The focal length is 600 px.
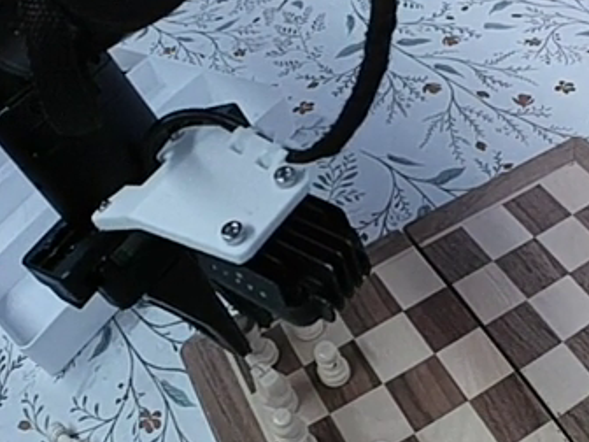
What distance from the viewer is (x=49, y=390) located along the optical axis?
1.158 ft

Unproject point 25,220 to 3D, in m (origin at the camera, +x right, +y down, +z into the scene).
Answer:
(-0.229, -0.004, 0.475)

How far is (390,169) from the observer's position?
1.363 feet

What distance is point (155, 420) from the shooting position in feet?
1.058

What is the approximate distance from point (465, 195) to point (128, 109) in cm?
21.2

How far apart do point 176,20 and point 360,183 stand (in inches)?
14.62

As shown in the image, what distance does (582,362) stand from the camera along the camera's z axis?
10.29 inches

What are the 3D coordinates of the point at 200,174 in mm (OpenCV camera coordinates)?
(-30, -15, 193)

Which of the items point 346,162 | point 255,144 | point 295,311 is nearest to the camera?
point 295,311

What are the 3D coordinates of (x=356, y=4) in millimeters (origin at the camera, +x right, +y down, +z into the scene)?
(64, -224, 589)

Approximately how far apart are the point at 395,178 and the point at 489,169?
0.066 meters

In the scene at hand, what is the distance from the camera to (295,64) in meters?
0.534

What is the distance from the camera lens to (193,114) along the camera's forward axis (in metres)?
0.216

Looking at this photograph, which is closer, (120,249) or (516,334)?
(120,249)

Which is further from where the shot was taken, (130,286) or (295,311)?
(130,286)

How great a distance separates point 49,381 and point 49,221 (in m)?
0.131

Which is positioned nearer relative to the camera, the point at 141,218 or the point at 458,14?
the point at 141,218

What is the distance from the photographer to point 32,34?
0.135m

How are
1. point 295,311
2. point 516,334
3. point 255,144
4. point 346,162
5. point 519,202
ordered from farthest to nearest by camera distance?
point 346,162 > point 519,202 > point 516,334 > point 255,144 > point 295,311

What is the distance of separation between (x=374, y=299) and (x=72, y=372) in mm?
199

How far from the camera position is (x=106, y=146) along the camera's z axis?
0.211 metres

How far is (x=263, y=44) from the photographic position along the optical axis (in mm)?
570

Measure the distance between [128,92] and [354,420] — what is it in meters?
0.178
